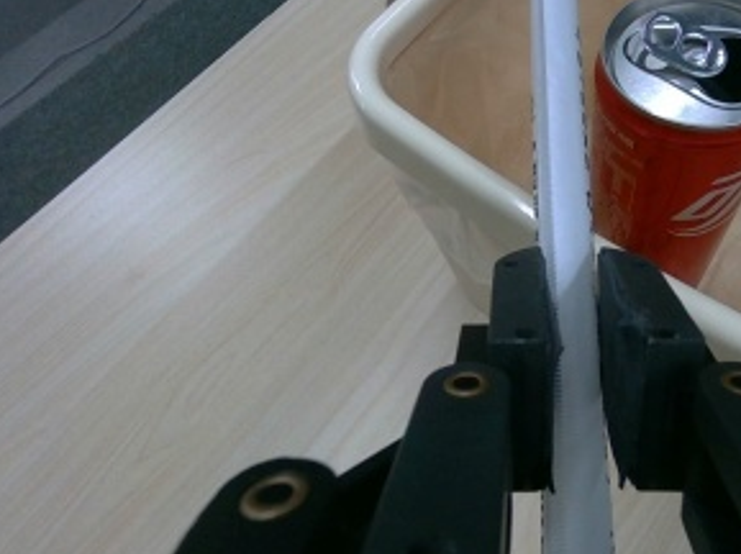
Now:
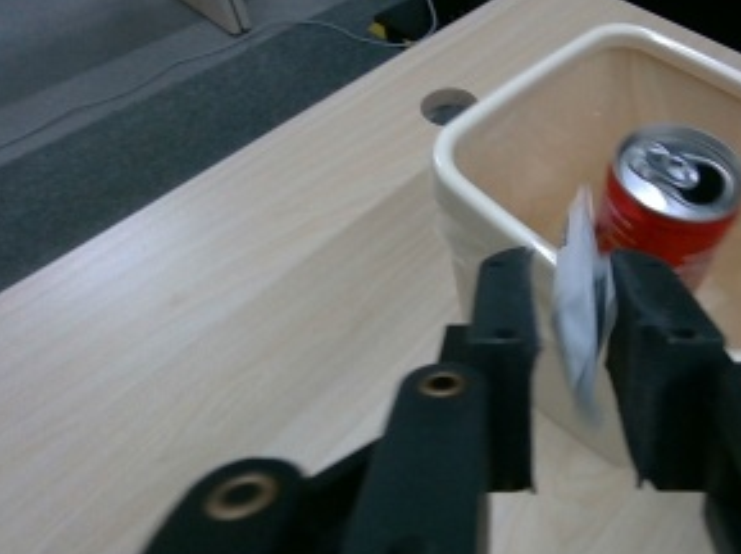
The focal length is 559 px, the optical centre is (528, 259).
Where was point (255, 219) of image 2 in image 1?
[209, 169]
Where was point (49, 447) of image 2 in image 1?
[21, 456]
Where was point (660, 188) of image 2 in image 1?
[672, 84]
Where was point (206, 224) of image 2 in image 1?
[156, 182]
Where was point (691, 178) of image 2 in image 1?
[716, 62]
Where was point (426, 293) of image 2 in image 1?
[413, 236]
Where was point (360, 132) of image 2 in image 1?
[318, 47]
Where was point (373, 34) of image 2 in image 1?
out of view
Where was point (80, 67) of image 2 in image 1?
[56, 10]
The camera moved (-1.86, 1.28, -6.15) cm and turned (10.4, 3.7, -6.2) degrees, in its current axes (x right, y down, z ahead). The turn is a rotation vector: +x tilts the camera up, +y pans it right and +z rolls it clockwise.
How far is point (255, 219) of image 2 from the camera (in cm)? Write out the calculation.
Same point in image 1: (209, 169)
Lens distortion: small
With the camera's turn undone = (209, 169) rotated by (-10.4, -3.7, 6.2) degrees = (172, 233)
Disparity in x = 172 - 255 = -83 px
Pixels from centre = 172 - 528 = -356 px
Depth = (focal length * move right - pixels from centre * move ahead) / disparity = (559 * (-1.86) - (-356) * (-6.15)) / (-83) = (-1039.74 - 2189.4) / (-83) = -3229.14 / (-83) = 38.9 cm
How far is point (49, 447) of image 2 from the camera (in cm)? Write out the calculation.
Same point in image 1: (21, 456)
Lens distortion: small
With the camera's turn undone = (21, 456) rotated by (-10.4, -3.7, 6.2) degrees = (-122, 529)
Disparity in x = -122 - 49 = -171 px
Pixels from centre = -122 - 528 = -650 px
Depth = (focal length * move right - pixels from centre * move ahead) / disparity = (559 * (-1.86) - (-650) * (-6.15)) / (-171) = (-1039.74 - 3997.5) / (-171) = -5037.24 / (-171) = 29.5 cm
